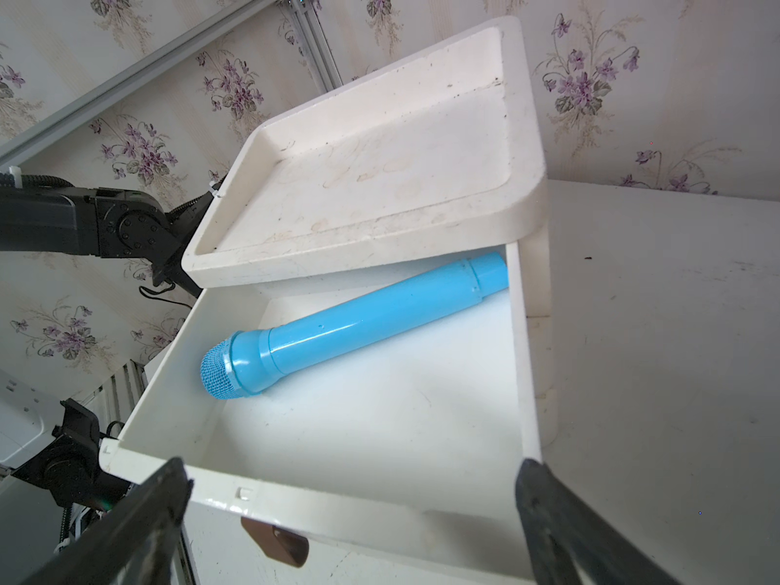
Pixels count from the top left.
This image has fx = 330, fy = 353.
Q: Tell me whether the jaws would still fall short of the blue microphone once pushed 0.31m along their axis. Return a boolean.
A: false
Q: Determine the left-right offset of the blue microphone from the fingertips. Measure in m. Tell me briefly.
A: Best guess: 0.068m left.
